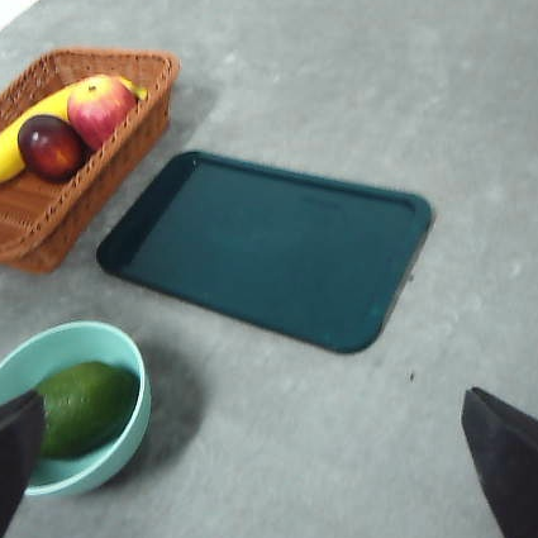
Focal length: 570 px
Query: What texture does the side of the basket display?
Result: A woven, wicker-like texture.
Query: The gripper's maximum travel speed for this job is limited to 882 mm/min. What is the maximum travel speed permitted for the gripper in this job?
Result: The maximum permitted travel speed is 882 mm/min.
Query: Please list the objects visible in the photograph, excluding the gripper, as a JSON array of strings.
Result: ["wicker basket", "banana", "apple", "dark red round fruit", "tray", "bowl", "green fruit"]
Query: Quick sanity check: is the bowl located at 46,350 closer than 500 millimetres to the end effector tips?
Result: yes
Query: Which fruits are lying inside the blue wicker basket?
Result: The basket is brown, not blue; it holds a banana, an apple and a dark red round fruit.
